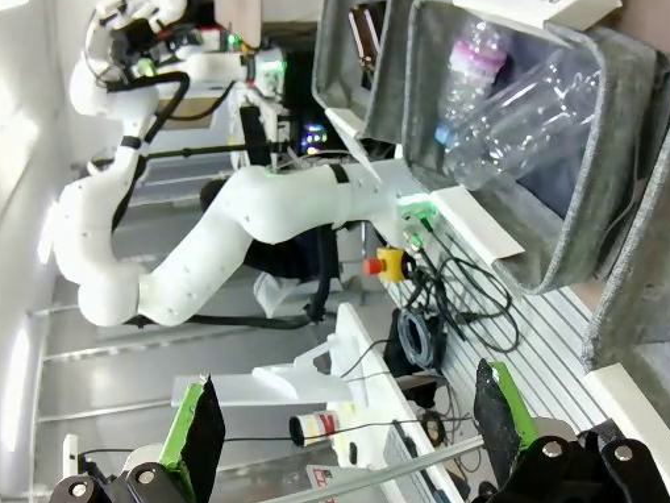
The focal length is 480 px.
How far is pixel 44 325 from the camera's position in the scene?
3.146 meters

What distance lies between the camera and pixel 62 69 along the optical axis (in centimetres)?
427.1

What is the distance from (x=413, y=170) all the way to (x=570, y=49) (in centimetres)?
27.0

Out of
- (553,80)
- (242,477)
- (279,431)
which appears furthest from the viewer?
(279,431)

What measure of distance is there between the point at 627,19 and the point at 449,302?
26.60 inches

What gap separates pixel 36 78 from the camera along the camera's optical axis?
3575 millimetres

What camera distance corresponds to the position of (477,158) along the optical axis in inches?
18.70

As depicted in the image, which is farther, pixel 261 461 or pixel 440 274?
pixel 261 461

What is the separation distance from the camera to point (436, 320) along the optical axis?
0.969 m

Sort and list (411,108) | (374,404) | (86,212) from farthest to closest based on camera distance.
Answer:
(374,404)
(86,212)
(411,108)

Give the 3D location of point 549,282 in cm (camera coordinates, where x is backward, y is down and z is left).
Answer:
(-36.5, 2.4, -17.5)

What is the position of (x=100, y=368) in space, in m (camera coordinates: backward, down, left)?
(-2.998, 0.799, 1.628)

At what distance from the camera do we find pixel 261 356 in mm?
3341

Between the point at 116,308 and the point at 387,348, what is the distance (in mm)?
627

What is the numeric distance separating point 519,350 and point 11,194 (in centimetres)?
353.8

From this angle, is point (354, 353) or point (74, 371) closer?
point (354, 353)

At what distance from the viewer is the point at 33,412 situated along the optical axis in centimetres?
251.7

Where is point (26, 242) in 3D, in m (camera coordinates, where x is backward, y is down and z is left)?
(-3.178, -0.087, 2.371)

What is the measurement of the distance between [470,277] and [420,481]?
0.425 metres

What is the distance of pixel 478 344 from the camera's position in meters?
0.863

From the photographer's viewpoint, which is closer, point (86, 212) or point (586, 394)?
point (586, 394)

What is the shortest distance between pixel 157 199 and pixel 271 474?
11.151ft

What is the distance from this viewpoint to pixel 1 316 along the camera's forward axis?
2572 millimetres
